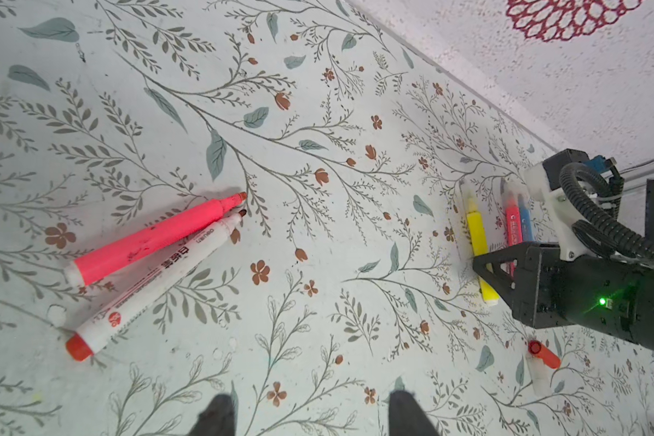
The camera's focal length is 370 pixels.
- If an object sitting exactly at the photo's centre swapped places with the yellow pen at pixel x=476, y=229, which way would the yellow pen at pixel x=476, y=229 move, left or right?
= left
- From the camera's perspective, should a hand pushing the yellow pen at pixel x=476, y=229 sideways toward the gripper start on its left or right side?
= right
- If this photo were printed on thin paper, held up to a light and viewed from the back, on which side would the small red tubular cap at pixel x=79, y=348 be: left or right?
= right
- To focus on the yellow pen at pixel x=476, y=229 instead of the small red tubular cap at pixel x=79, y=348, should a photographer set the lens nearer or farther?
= farther
